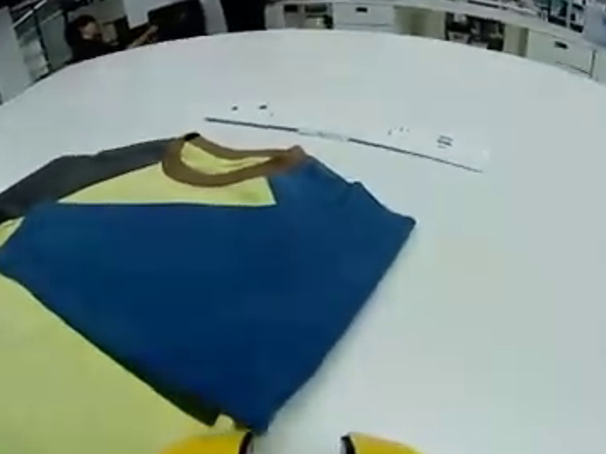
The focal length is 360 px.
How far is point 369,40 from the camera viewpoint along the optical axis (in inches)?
27.86

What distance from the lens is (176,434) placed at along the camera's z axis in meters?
0.122

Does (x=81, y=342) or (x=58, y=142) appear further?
(x=58, y=142)

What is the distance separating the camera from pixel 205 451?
80 millimetres

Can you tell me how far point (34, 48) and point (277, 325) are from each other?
6520 mm

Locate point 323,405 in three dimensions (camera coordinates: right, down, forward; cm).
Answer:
(0.9, 7.3, 13.5)

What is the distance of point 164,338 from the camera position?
15.9 centimetres

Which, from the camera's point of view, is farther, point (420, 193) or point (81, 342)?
point (420, 193)

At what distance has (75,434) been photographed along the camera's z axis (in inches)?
4.72

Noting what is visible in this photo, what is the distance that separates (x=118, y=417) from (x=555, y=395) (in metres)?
0.200

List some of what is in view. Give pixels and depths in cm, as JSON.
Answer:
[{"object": "blue sleeve", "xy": [210, 285], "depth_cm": 18.4}]

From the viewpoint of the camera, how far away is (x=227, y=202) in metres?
0.245

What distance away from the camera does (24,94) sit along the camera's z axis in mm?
1086

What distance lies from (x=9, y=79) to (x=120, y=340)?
6.366m

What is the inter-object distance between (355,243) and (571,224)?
16.7cm

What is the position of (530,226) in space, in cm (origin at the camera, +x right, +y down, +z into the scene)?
(15.6, -0.5, 21.2)

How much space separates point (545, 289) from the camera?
170 mm

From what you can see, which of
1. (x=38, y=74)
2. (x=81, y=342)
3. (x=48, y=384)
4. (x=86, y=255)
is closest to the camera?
(x=48, y=384)
